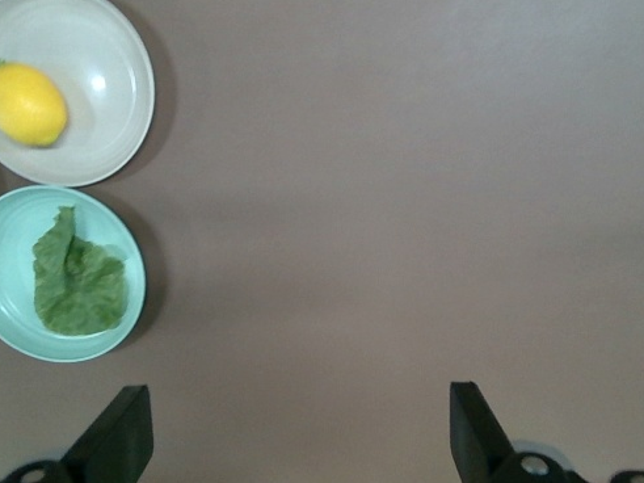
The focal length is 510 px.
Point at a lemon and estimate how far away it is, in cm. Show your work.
Pixel: (24, 103)
Opposite edges: (4, 133), (44, 73)
Size in the image = √((44 − 4)² + (133 − 73)²) = 72 px
Real size ≈ 7.0 cm
Distance from the camera = focal length × real size ÷ size in the image = 510 × 7.0 ÷ 72 = 49.6 cm
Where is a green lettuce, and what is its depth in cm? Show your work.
Pixel: (79, 280)
Opposite edges: (35, 271), (124, 269)
Size in the image = √((124 − 35)² + (271 − 269)²) = 89 px
Real size ≈ 9.7 cm
Distance from the camera = focal length × real size ÷ size in the image = 510 × 9.7 ÷ 89 = 55.6 cm
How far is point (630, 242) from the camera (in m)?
0.534
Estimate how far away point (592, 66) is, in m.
0.499
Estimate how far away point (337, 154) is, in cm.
53.1
